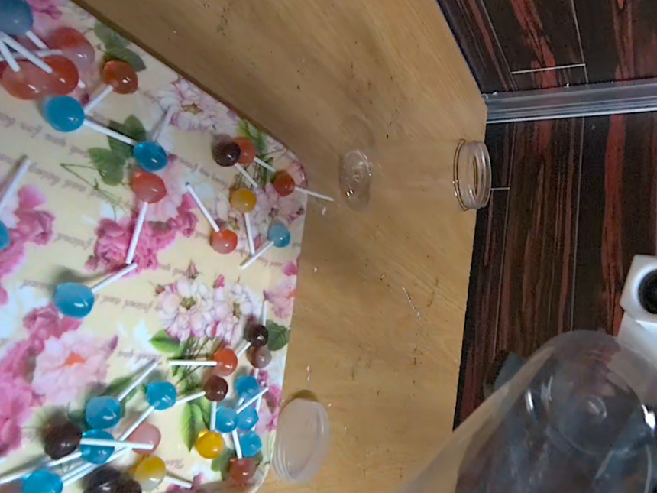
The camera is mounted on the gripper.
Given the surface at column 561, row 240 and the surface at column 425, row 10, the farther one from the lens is the surface at column 561, row 240.
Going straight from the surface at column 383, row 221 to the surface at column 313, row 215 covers 4 inches.
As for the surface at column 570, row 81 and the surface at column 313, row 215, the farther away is the surface at column 570, row 81.
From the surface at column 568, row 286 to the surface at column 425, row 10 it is 15 inches.
